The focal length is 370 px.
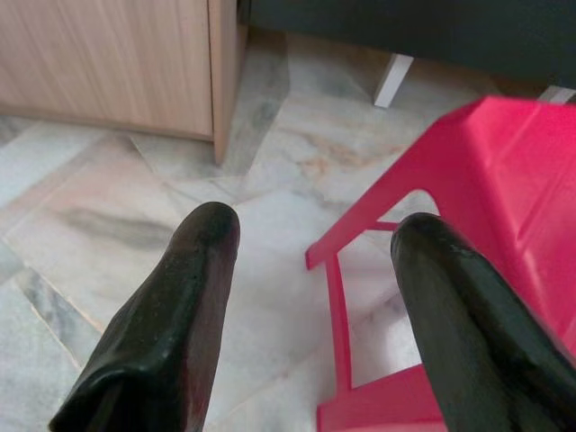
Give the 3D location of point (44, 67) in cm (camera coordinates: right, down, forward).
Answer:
(-39.2, -23.3, 57.3)

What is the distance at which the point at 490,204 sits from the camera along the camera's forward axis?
0.269m

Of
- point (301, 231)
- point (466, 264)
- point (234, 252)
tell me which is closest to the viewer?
point (466, 264)

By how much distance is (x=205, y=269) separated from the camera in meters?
0.070

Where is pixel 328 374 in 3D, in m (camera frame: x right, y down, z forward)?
(0.061, 0.267, 0.609)

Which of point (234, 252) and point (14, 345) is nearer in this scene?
point (234, 252)

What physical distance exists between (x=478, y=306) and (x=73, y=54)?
0.657 metres

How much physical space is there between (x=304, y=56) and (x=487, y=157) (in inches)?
31.44

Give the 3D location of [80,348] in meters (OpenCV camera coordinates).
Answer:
(-0.334, 0.210, 0.571)

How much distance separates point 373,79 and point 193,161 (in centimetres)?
54.1

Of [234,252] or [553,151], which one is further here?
[553,151]

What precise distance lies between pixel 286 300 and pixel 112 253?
323mm

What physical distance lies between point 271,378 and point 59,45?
60.3 centimetres

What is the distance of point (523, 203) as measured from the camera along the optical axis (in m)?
0.268

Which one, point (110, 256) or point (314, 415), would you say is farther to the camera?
point (110, 256)

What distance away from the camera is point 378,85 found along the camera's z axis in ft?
3.189

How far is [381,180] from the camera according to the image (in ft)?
1.442

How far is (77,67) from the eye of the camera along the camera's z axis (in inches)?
22.38

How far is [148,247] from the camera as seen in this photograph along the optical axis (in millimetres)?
664

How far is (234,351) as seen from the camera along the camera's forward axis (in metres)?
0.601

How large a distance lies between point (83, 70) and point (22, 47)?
0.081 meters

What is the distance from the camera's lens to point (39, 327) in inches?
22.66

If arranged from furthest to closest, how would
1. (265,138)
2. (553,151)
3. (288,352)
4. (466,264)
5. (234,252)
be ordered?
(265,138) → (288,352) → (553,151) → (234,252) → (466,264)
